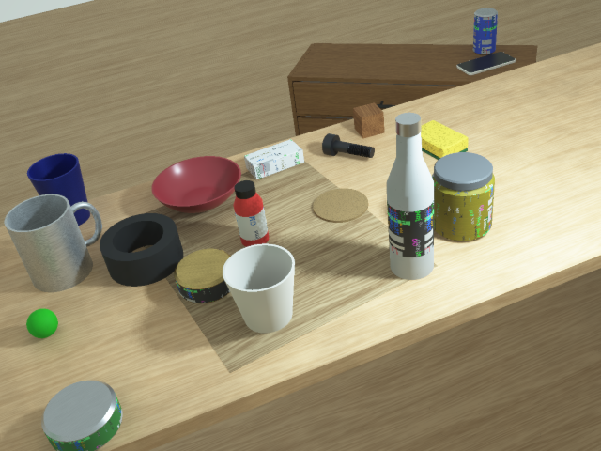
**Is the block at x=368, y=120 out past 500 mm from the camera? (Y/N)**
Y

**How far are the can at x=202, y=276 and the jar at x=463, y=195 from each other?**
373 mm

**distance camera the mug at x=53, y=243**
942 mm

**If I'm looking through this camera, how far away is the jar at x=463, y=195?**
915 mm

